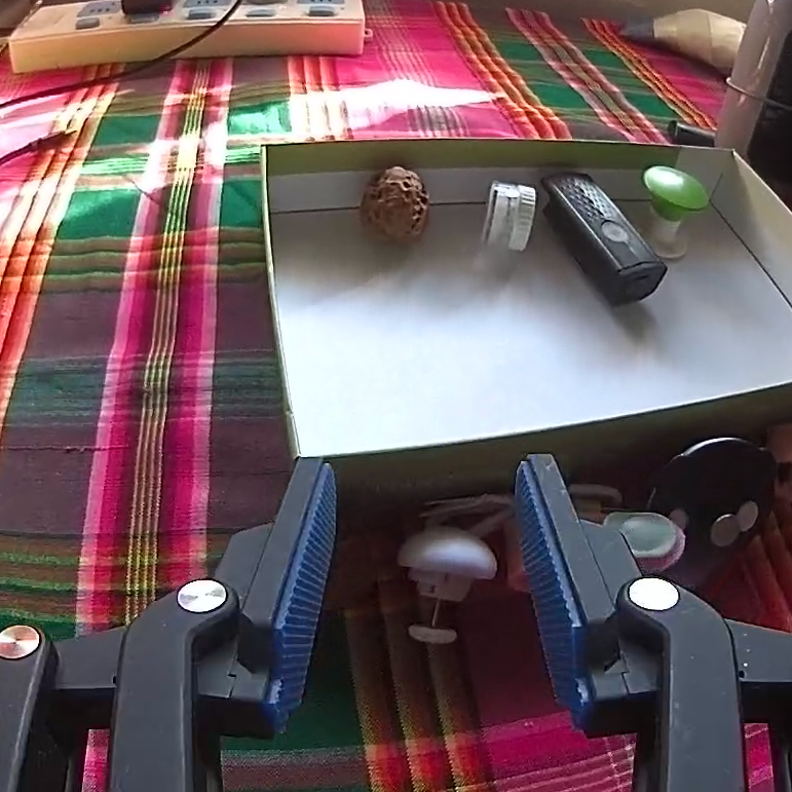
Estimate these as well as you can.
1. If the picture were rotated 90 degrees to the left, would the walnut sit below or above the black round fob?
below
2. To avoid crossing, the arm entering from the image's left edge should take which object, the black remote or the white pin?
the white pin
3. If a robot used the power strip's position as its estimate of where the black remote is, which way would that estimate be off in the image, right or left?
left
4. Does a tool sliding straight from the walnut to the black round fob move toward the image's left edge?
no
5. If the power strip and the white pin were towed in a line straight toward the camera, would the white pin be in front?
yes
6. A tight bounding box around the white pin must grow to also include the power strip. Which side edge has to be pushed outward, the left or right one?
left
